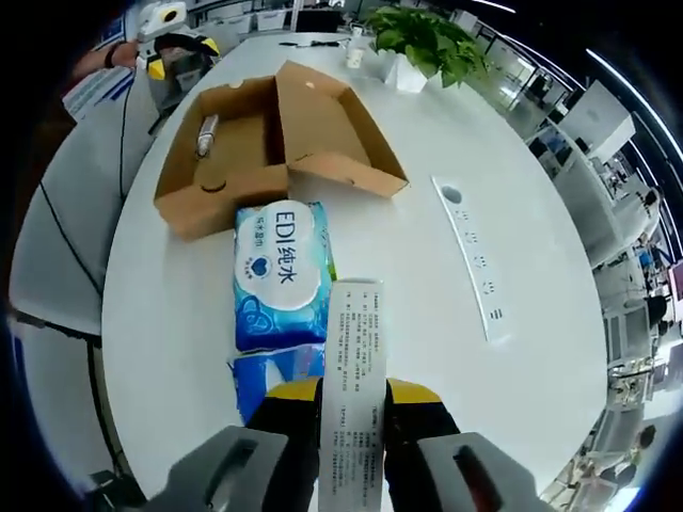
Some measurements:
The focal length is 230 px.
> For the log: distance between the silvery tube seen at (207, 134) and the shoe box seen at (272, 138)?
~4.7 inches
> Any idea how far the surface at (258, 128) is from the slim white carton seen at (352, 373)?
~16.7 inches
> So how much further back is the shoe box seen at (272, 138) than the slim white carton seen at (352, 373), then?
~9.0 inches
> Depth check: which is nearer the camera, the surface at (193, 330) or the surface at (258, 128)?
the surface at (193, 330)
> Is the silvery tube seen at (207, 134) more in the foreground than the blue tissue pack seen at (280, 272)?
no
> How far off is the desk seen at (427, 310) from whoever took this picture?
~10.4 inches
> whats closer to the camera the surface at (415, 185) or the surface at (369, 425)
the surface at (369, 425)
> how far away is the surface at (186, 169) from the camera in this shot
~9.2 inches
